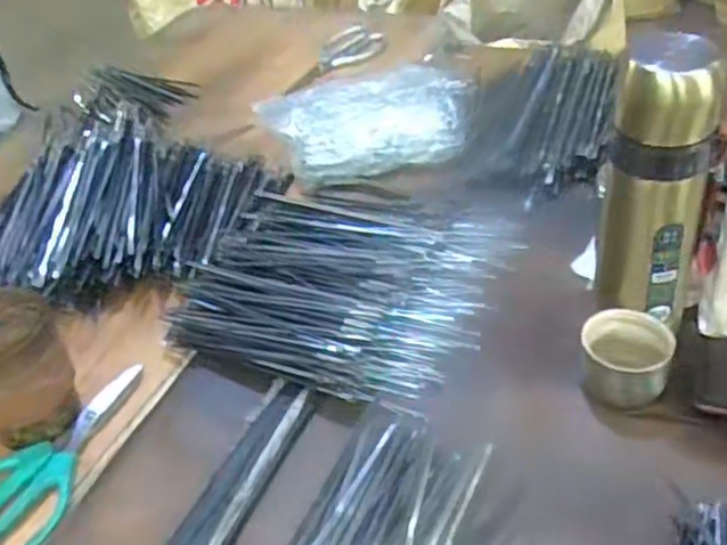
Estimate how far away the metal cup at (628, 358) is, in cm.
55.9
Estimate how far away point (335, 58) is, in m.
1.095
